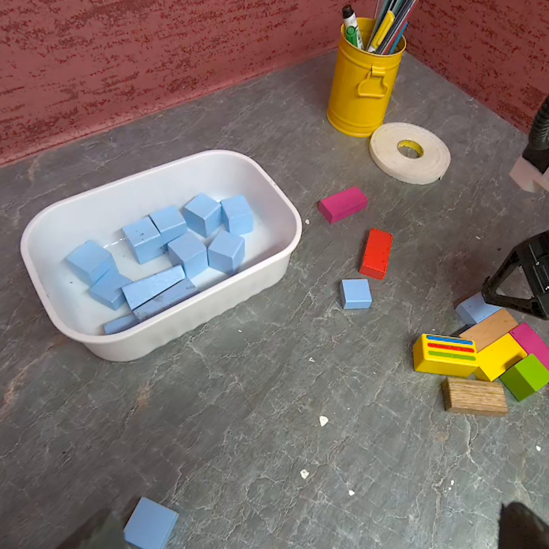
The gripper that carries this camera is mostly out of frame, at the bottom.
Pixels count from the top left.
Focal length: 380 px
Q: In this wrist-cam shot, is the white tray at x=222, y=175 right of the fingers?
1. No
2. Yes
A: 1
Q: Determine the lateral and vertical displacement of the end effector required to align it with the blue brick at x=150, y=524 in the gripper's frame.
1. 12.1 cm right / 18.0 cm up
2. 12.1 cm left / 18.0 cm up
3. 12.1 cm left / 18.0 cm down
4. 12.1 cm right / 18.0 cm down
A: 3
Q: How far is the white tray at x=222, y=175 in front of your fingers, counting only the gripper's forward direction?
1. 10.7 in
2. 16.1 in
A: 2
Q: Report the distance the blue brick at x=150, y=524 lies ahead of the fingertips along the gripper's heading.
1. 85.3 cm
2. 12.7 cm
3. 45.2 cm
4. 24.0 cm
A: 2
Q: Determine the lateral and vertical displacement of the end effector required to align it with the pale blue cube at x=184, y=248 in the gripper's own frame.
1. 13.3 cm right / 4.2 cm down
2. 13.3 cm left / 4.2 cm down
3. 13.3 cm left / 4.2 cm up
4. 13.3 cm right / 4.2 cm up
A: 2
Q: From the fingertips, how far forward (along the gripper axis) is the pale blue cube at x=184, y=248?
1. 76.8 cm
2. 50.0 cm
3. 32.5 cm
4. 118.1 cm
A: 3
